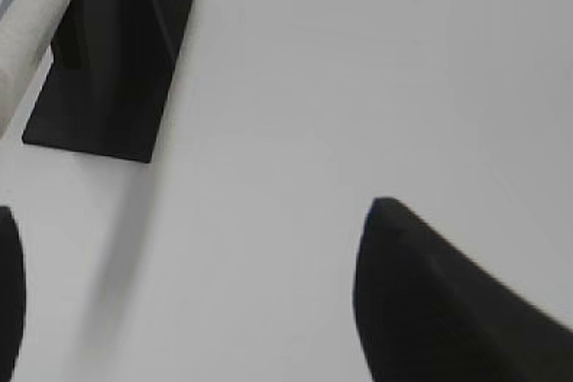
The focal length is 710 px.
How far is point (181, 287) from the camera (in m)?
0.370
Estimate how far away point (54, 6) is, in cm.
29.4
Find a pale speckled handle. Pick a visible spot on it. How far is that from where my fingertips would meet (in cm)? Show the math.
Where the fingertips would meet: pixel (195, 261), depth ≈ 12.1 cm
Pale speckled handle: pixel (7, 62), depth ≈ 26.1 cm
Ahead = object depth - fingertip depth = 26.1 - 12.1 = 14.0 cm
Right of the fingertips ≈ -7.0 cm
Down from the fingertips ≈ -4.4 cm
Straight-line distance = √(ahead² + right² + down²) = √(14.0² + (-7.0)² + (-4.4)²) = 16.3 cm
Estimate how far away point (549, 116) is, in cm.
45.2
